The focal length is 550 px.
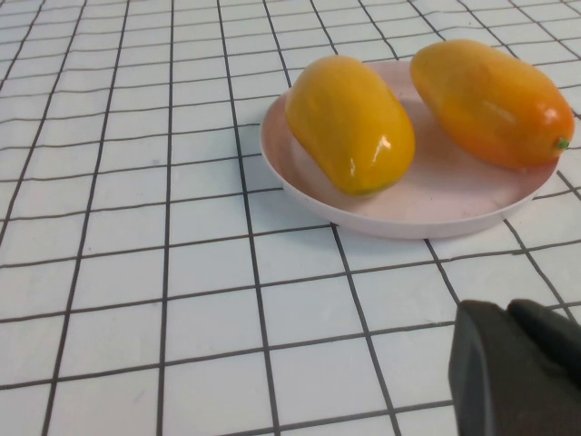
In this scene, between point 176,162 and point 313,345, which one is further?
point 176,162

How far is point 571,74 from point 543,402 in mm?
432

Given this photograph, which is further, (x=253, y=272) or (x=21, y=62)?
(x=21, y=62)

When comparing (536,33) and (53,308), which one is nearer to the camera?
(53,308)

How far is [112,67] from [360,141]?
291 mm

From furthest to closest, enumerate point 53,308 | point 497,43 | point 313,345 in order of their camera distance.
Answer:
1. point 497,43
2. point 53,308
3. point 313,345

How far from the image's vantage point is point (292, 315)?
10.69 inches

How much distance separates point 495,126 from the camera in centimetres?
31.3

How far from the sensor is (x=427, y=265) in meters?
0.29

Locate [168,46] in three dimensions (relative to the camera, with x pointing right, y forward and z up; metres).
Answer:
(-0.111, 0.518, 0.168)

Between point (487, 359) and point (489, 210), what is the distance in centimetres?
24.8

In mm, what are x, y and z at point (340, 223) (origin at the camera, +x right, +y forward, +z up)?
(30, 308, 1)

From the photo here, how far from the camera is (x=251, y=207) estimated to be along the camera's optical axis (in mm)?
336

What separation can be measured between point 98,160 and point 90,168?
0.033ft

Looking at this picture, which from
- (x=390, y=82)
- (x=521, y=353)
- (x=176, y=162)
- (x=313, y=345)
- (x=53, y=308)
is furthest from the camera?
(x=390, y=82)

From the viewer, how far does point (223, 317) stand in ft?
0.90

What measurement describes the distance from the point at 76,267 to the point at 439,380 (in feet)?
0.66

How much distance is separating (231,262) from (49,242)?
0.11m

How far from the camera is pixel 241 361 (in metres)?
0.25

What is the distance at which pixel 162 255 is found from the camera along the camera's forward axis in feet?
1.01

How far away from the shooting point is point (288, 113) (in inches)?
13.73

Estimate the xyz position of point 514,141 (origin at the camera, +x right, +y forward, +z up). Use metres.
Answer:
(0.128, 0.310, 0.048)

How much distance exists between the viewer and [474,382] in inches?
3.73
